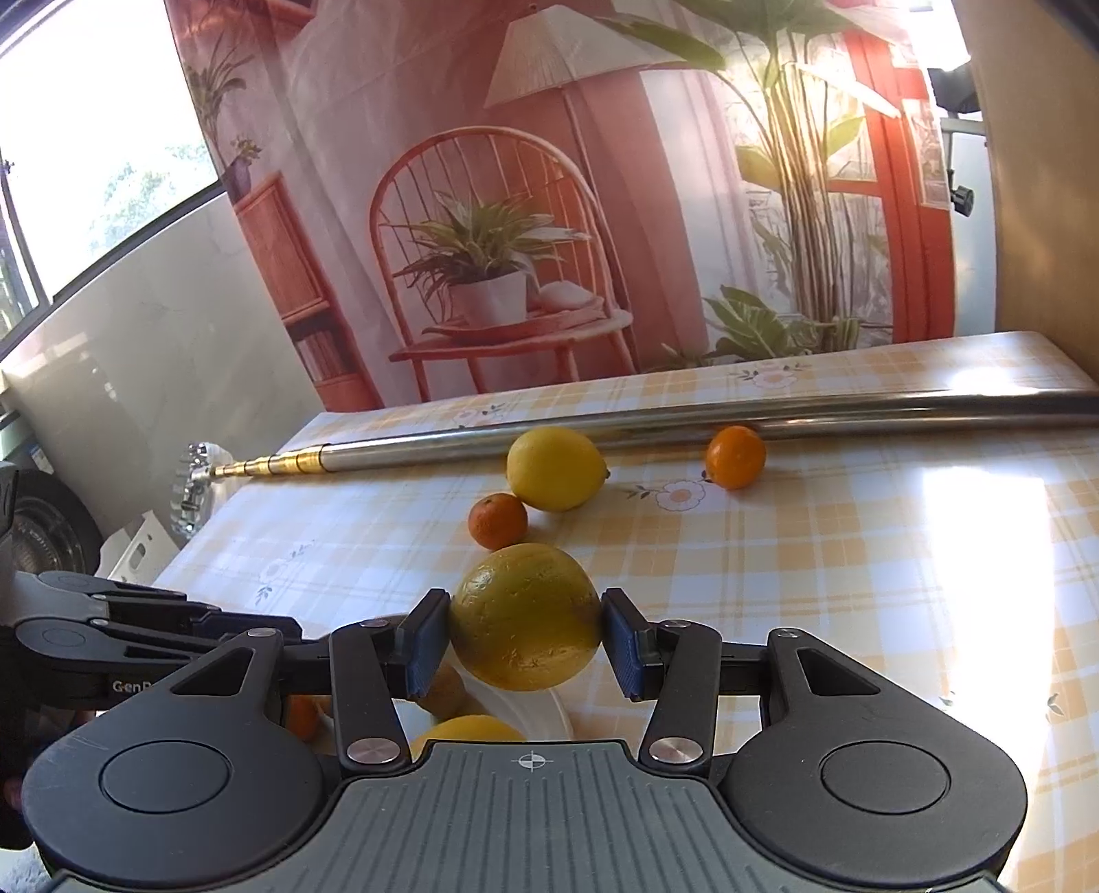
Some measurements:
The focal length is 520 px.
Input: What's the depth to the yellow-green fruit at pixel (524, 612)? Answer in centimetres.
Output: About 12.1 cm.
Input: distance camera the small orange at pixel (734, 454)
Answer in centimetres.
Output: About 29.0 cm.
Input: Can I get the width of the yellow-green fruit at pixel (524, 612)? Answer in centimetres.
Output: About 3.8 cm.
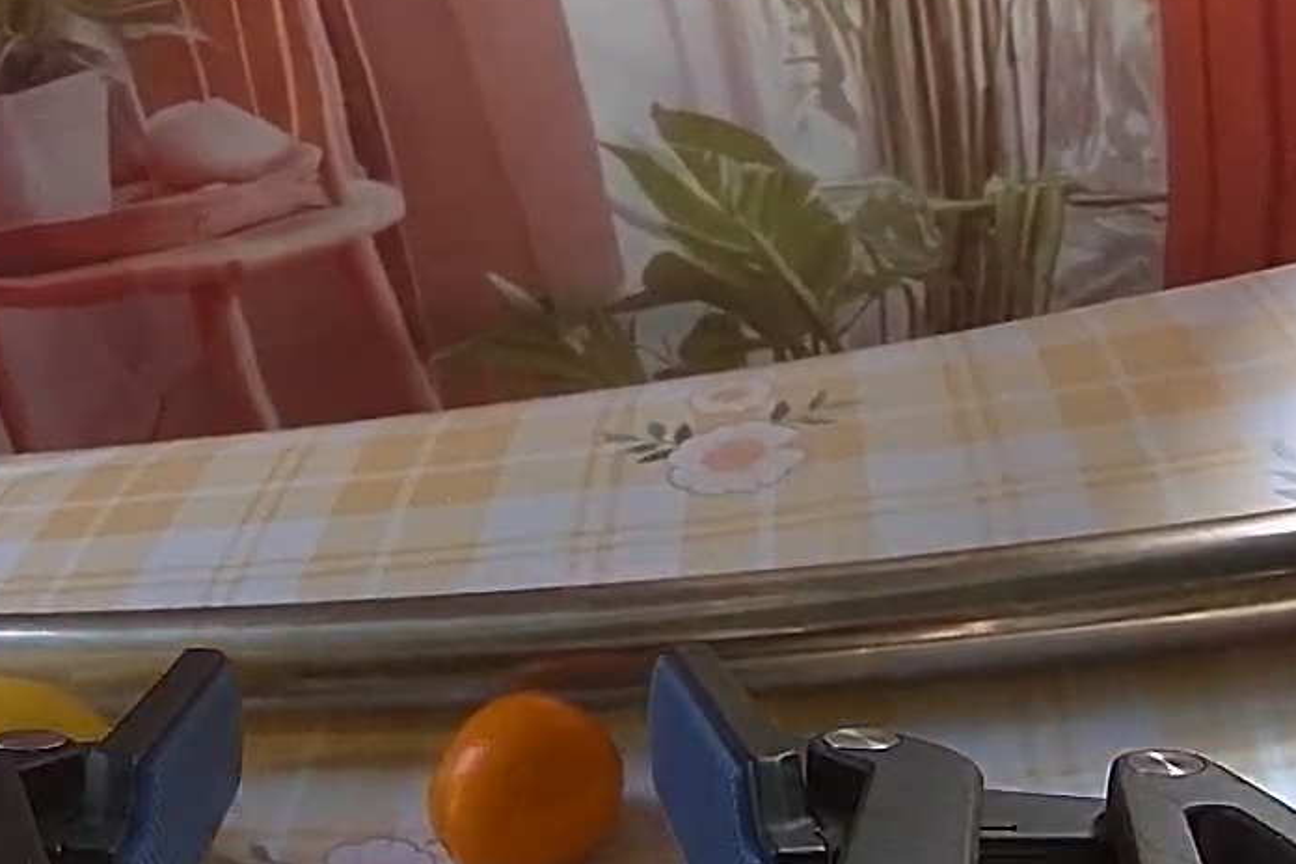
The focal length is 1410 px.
Input: What's the depth to the small orange at pixel (526, 792)? Answer in centimetres.
Output: About 25.9 cm.
Input: Can I get the width of the small orange at pixel (526, 792)? Answer in centimetres.
Output: About 4.0 cm.
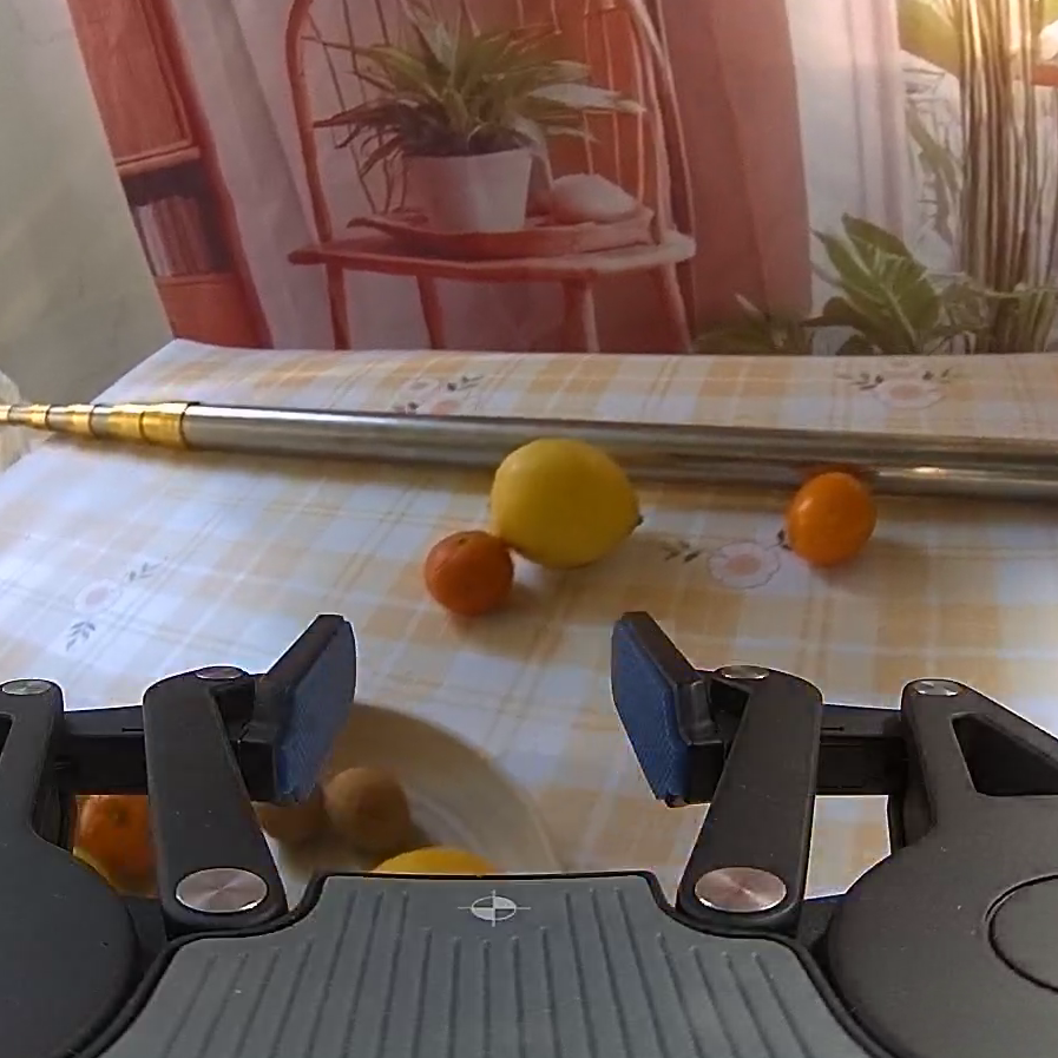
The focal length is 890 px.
Input: What's the depth to the small orange at pixel (834, 514)? Answer in centimetres.
Output: About 34.0 cm.
Input: Can I get the width of the lemon at pixel (566, 508)? Answer in centimetres.
Output: About 5.9 cm.
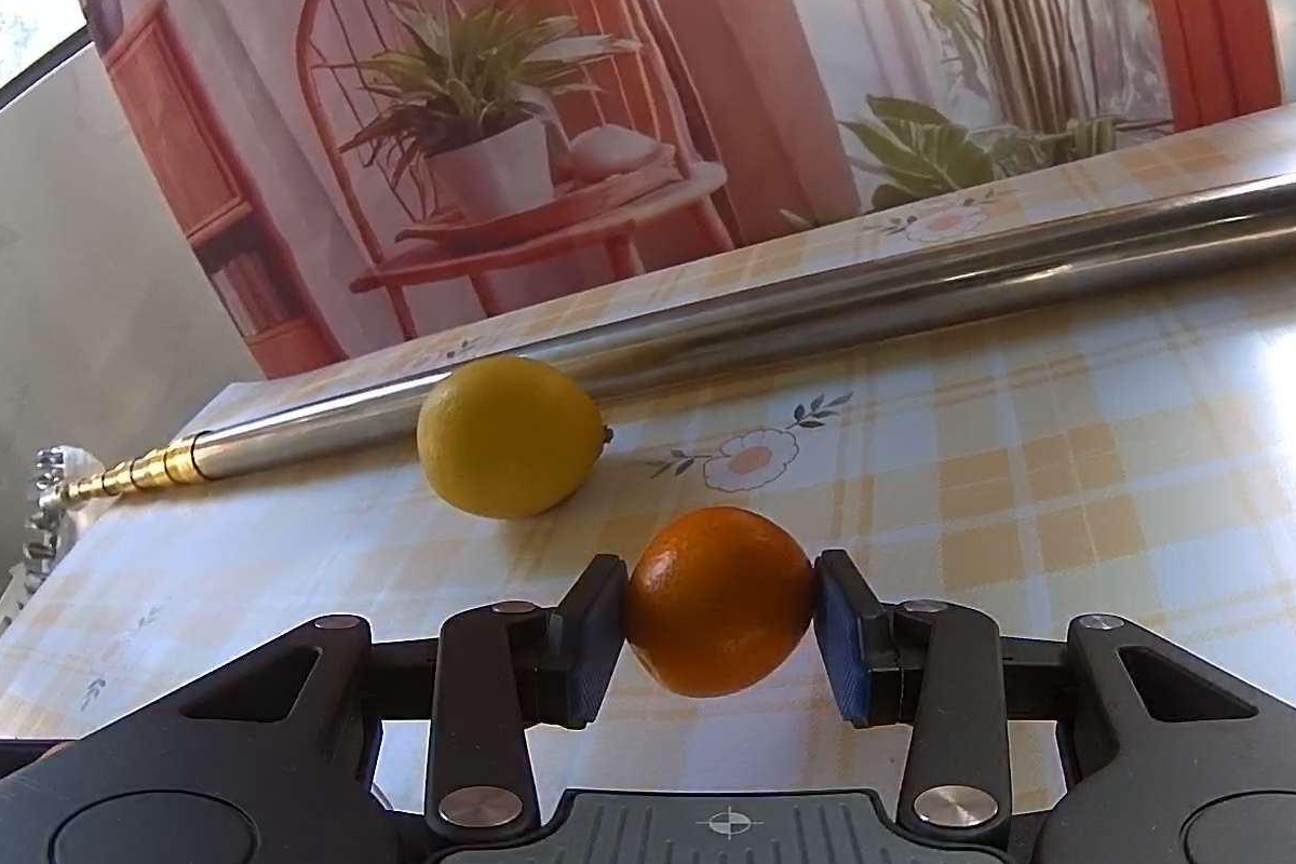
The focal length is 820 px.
Input: What's the depth to the yellow lemon at pixel (508, 433)? Answer in centimetres.
Output: About 25.0 cm.
Input: Can I get the width of the yellow lemon at pixel (508, 433)? Answer in centimetres.
Output: About 5.8 cm.
